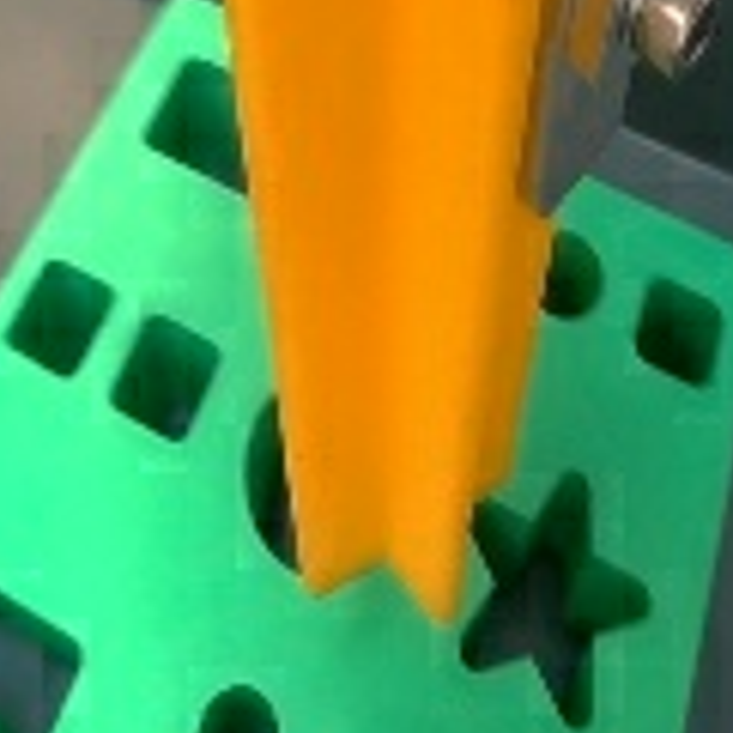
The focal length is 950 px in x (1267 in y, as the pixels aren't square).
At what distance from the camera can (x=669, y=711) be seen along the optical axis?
0.865 feet

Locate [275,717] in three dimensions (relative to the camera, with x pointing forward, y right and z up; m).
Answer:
(0.269, -0.024, -0.071)

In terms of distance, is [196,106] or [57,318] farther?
[196,106]

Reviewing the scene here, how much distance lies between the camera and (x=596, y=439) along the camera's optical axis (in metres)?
0.291

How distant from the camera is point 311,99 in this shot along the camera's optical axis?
0.412 ft

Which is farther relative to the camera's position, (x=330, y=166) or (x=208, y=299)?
(x=208, y=299)

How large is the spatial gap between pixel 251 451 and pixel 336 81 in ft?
0.590

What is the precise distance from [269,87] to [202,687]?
0.173 metres

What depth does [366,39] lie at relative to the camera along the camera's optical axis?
0.122m

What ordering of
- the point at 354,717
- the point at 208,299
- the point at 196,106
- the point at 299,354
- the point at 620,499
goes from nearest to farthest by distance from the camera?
1. the point at 299,354
2. the point at 354,717
3. the point at 620,499
4. the point at 208,299
5. the point at 196,106

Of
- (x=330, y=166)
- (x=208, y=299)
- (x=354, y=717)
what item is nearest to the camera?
(x=330, y=166)

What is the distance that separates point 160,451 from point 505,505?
0.341 feet

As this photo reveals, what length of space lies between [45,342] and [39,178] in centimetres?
8.5

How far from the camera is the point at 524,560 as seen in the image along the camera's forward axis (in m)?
0.311

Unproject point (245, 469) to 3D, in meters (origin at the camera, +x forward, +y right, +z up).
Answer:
(0.291, -0.036, -0.023)

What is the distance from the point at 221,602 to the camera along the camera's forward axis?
275 millimetres

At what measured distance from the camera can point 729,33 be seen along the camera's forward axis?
349 millimetres

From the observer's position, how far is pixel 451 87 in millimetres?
121

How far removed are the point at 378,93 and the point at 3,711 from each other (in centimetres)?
23.9

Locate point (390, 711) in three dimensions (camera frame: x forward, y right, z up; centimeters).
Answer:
(26.4, 0.7, -6.9)

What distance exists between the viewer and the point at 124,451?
0.290 metres

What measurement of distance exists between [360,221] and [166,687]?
0.157 metres

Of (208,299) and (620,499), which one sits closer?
(620,499)
